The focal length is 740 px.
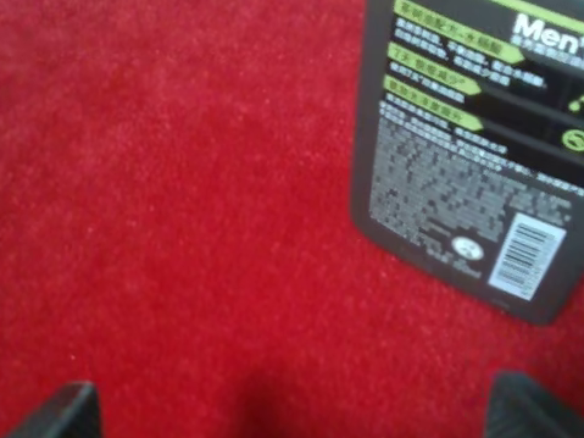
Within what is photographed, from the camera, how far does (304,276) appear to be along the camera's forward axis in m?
0.21

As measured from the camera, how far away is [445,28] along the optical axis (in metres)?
0.14

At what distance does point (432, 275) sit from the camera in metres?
0.20

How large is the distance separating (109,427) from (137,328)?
0.091 feet

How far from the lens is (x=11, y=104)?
0.25 metres

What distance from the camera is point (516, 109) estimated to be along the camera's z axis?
0.485 ft

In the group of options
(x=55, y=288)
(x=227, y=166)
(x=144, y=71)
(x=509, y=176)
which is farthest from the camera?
(x=144, y=71)

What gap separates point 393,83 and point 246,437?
92 millimetres

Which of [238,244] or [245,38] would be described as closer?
[238,244]

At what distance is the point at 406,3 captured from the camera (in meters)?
0.15

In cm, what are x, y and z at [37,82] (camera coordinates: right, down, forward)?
(-8.7, -4.7, 25.5)

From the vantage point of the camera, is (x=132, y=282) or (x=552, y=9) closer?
(x=552, y=9)

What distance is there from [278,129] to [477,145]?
92 mm

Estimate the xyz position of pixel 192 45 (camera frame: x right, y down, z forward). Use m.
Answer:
(-0.036, -0.061, 0.265)

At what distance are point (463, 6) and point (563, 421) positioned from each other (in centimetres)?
7.6

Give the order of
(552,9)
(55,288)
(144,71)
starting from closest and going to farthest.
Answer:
1. (552,9)
2. (55,288)
3. (144,71)

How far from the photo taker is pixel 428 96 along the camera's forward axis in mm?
159

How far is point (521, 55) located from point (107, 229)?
13.0 centimetres

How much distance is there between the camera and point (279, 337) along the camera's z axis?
0.647 feet

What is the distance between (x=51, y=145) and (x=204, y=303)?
0.258 ft

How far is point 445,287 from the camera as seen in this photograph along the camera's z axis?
0.675 feet

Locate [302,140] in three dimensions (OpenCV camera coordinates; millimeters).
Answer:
(4, -25, 238)
